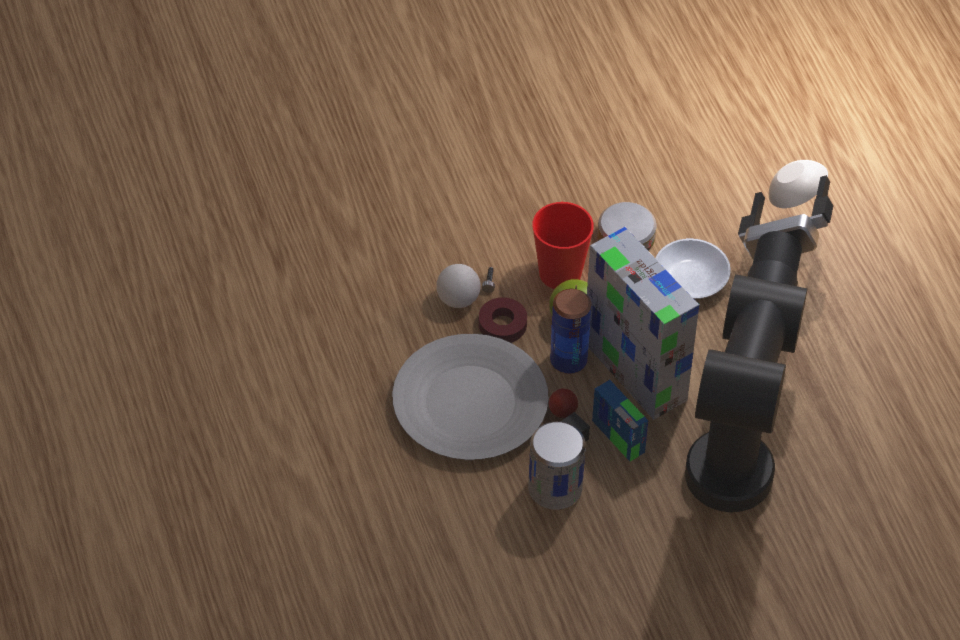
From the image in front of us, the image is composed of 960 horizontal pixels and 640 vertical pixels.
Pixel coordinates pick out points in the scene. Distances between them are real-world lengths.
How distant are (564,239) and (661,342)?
34.4 centimetres

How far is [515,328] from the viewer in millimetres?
3792

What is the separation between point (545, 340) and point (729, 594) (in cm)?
48.5

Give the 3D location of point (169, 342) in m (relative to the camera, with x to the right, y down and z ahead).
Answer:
(-0.441, 0.032, 3.793)

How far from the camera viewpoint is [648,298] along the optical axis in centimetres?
357.4

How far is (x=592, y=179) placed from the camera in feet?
13.093

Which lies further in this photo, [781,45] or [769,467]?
[781,45]

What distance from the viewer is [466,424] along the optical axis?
12.160 ft

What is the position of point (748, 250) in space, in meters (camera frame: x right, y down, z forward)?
(0.379, -0.098, 3.769)

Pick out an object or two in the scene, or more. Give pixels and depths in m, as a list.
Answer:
- bowl [796, 183]: 3.818 m

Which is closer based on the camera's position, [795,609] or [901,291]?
[795,609]

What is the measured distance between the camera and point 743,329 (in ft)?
11.618

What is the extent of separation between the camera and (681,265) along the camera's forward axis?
3886mm

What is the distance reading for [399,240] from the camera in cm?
391.4

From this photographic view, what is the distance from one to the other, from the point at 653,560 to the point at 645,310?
0.335 meters

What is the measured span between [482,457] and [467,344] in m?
0.199

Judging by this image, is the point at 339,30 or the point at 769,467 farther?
the point at 339,30

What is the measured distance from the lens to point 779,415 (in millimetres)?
3727
